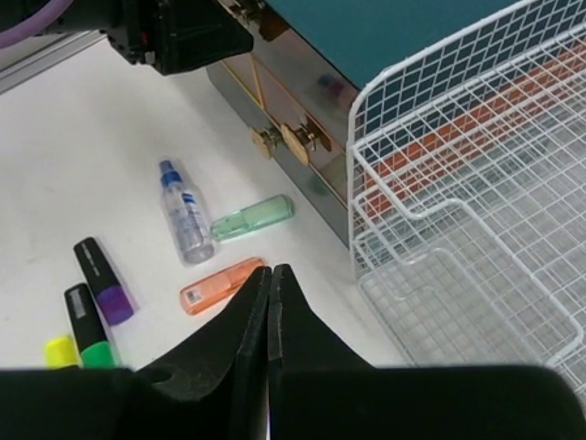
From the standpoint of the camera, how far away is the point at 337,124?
1.161 ft

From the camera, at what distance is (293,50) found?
0.358 meters

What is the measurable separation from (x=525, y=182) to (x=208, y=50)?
1.110ft

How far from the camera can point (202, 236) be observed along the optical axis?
19.72 inches

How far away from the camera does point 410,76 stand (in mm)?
280

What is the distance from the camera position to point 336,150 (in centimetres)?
38.7

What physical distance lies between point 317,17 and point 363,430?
13.16 inches

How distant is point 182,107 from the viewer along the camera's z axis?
0.633 meters

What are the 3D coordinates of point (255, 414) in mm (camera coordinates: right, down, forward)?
(-3, 16, 44)

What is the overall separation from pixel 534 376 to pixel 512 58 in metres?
0.334

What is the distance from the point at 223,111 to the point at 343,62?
0.336m

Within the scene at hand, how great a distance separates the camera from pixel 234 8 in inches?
15.72

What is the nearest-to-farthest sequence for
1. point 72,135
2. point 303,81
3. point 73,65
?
point 303,81 < point 72,135 < point 73,65

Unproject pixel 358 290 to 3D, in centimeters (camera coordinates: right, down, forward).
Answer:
(6.0, 6.5, 47.7)

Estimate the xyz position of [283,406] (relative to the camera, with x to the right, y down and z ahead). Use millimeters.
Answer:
(-1, 12, 32)

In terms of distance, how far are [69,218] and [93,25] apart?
29.0 centimetres

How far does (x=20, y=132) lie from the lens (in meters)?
0.646

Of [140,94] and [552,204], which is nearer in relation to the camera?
[552,204]

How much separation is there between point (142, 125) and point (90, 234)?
0.154m

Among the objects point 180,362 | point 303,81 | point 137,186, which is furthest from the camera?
point 137,186

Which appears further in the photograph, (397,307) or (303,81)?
(397,307)

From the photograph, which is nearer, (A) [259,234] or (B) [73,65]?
(A) [259,234]

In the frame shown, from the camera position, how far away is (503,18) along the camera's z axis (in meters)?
0.281
